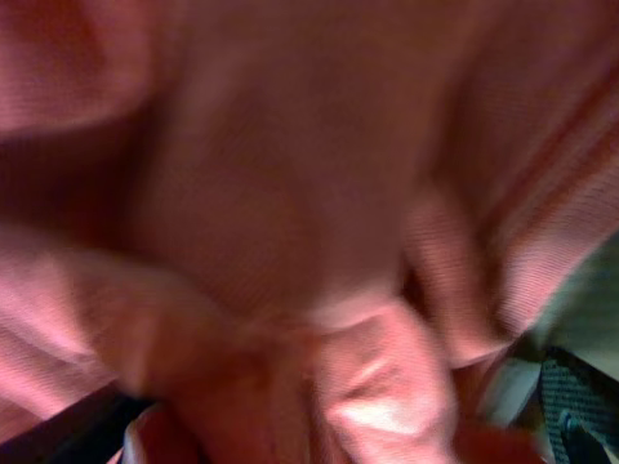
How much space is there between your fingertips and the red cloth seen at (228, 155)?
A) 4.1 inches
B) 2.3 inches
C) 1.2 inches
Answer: B
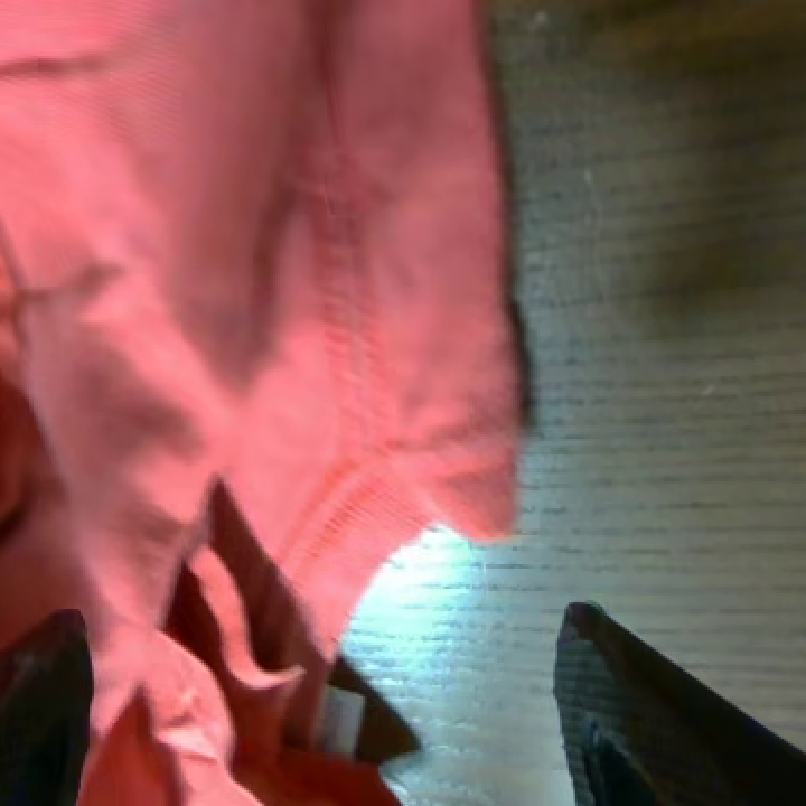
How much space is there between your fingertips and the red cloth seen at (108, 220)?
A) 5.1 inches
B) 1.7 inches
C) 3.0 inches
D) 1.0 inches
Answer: C
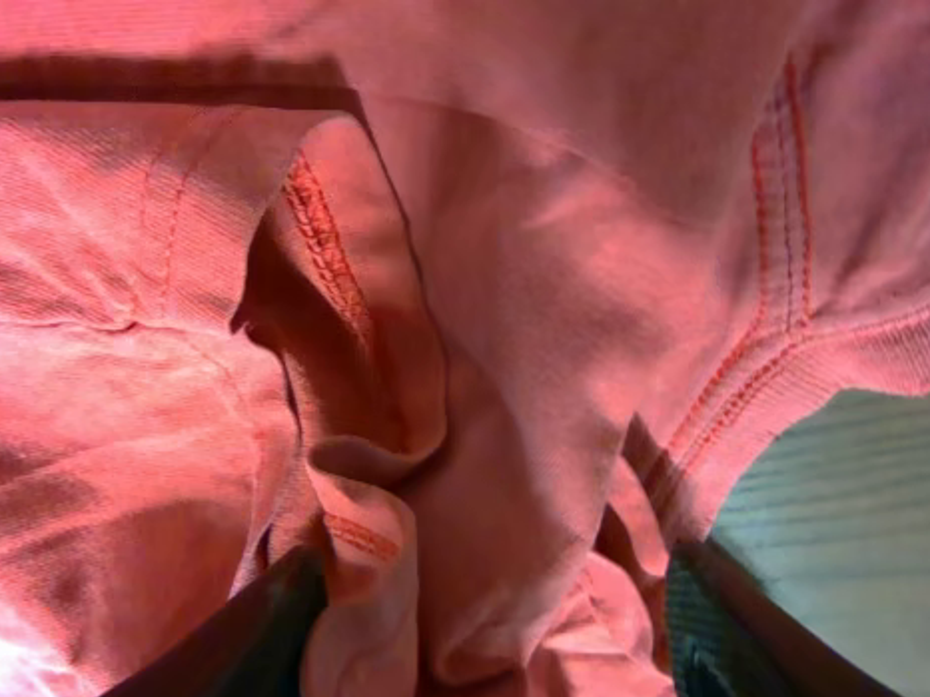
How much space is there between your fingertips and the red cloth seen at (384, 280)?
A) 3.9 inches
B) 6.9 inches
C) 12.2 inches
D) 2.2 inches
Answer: D
